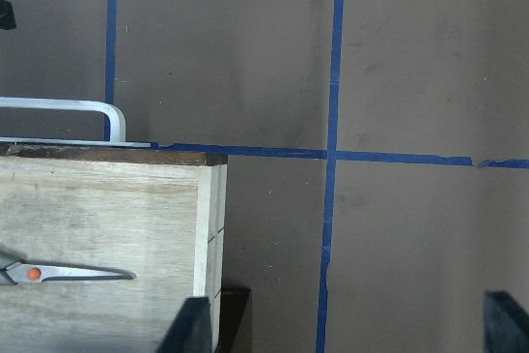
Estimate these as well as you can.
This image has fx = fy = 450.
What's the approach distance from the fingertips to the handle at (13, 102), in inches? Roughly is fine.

7 in

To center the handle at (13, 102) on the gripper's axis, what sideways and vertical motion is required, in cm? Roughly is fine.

24 cm left / 7 cm up

